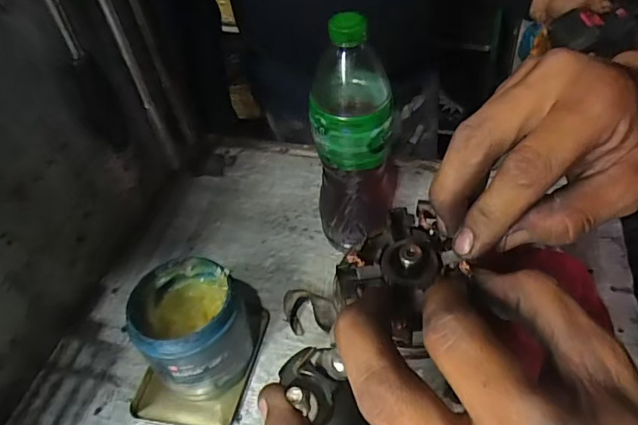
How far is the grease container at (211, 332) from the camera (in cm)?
44.7
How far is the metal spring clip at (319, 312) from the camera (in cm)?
49.6
